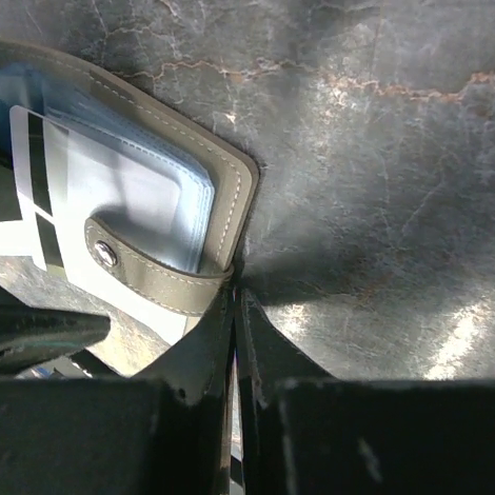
fingertip-to-taupe card holder at (180, 292) distance: 0.018 m.
